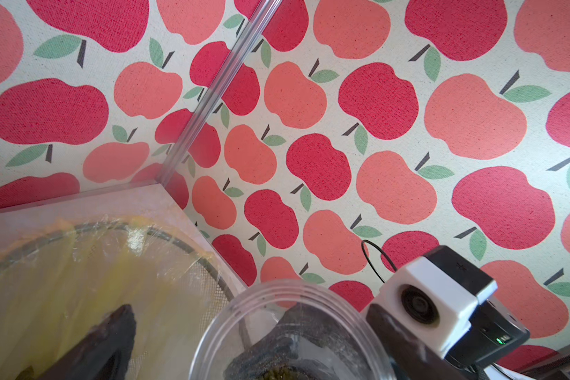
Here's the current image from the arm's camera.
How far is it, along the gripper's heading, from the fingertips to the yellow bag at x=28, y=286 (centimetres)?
6.4 cm forward.
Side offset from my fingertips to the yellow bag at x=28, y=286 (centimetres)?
17.0 cm to the left, roughly.
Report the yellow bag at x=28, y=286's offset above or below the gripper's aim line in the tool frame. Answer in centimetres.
Shift 5.9 cm down.
